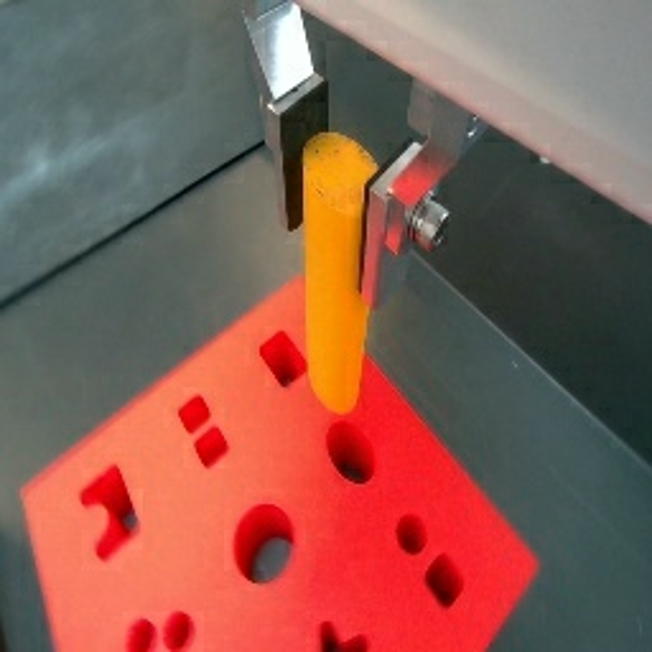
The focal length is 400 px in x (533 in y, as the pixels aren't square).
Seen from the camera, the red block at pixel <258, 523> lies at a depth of 260 millimeters.
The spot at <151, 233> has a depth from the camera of 451 millimeters.
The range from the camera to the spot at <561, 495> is 290 millimeters.
